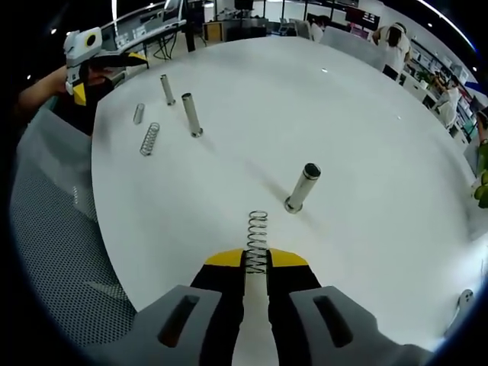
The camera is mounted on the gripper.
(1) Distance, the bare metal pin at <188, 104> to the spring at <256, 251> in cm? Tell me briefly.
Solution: Looks like 16 cm.
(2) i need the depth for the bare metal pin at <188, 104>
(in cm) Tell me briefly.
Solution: The depth is 16 cm.
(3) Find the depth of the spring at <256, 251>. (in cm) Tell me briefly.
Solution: The depth is 12 cm.
